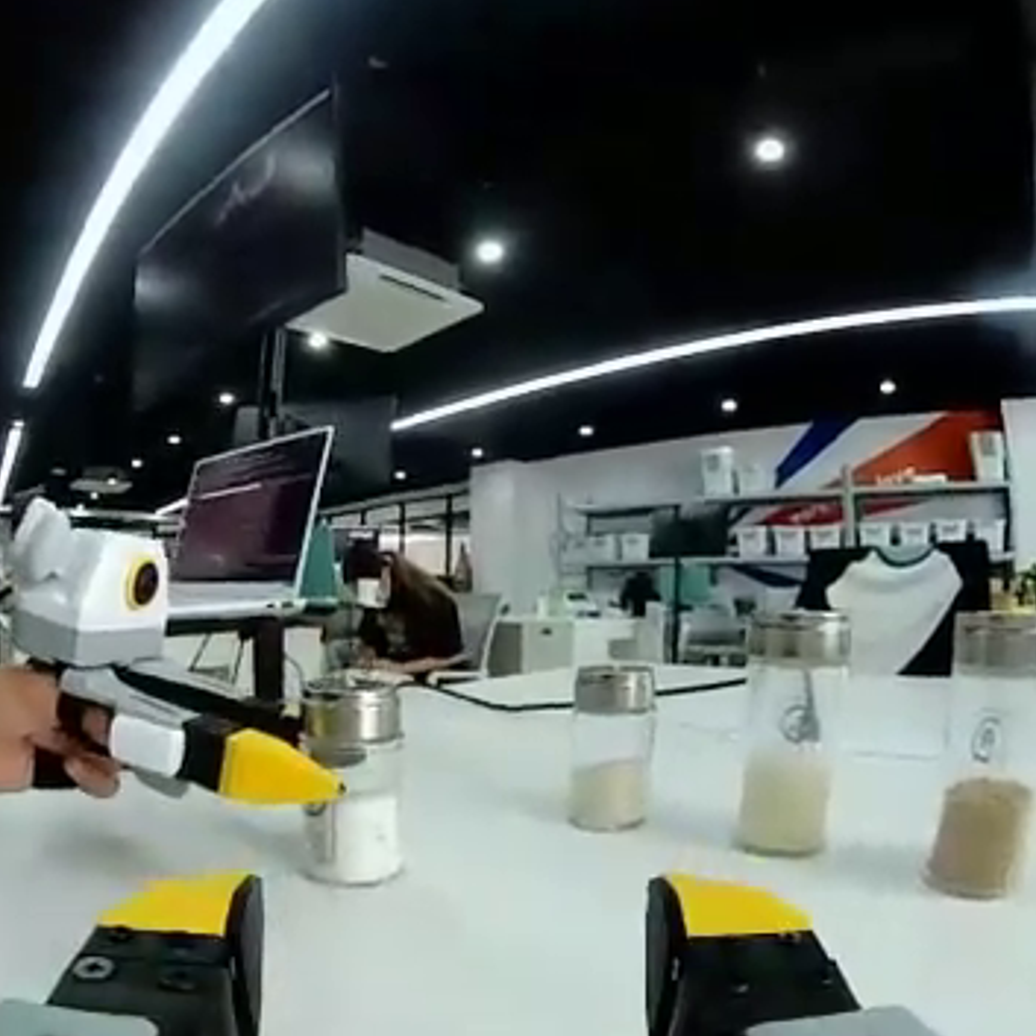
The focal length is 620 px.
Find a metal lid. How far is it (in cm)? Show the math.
Position in the image: (608, 685)
Endpoints: (576, 688), (653, 688)
Span in the image = 653 - 576 = 77 px
Physical span ~ 4.1 cm
Distance from the camera = focal length * physical span / span in the image = 620 * 4.1 / 77 = 33.0 cm
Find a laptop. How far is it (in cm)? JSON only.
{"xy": [236, 567], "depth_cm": 84.3}
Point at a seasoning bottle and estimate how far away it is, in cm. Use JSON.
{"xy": [796, 647], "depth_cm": 25.6}
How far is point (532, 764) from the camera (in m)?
0.47
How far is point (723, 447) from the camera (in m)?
5.17
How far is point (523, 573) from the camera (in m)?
5.82
